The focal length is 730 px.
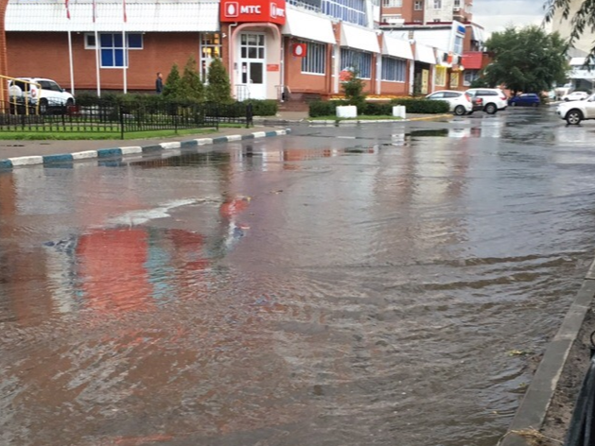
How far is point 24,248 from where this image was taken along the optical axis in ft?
25.9

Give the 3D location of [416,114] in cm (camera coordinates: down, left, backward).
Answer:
(-737, -811, -4967)

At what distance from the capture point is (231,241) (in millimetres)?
8356

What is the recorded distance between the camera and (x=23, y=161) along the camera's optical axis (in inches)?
633

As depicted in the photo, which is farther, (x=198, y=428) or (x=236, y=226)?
(x=236, y=226)

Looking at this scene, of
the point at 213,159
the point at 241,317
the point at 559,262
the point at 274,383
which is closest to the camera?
the point at 274,383

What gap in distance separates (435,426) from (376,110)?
4222 cm

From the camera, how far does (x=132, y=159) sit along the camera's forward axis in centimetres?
1820

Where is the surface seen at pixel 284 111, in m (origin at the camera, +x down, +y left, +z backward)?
(-7.24, 0.85, -47.16)

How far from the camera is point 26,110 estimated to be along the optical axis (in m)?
27.3

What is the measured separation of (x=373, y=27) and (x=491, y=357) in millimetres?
67158

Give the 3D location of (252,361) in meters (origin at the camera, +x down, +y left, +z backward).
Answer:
(0.90, 0.29, -4.77)

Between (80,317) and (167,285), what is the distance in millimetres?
1023

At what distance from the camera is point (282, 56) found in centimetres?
4779

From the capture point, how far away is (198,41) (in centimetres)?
4645

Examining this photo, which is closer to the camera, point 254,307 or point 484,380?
point 484,380

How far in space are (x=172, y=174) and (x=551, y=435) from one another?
39.4ft

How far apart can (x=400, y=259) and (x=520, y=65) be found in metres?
75.9

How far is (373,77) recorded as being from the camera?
212 ft

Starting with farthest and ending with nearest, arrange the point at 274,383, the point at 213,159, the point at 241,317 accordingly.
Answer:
1. the point at 213,159
2. the point at 241,317
3. the point at 274,383

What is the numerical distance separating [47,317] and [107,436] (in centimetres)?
205

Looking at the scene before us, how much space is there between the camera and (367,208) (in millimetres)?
10708

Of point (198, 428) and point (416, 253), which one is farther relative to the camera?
point (416, 253)
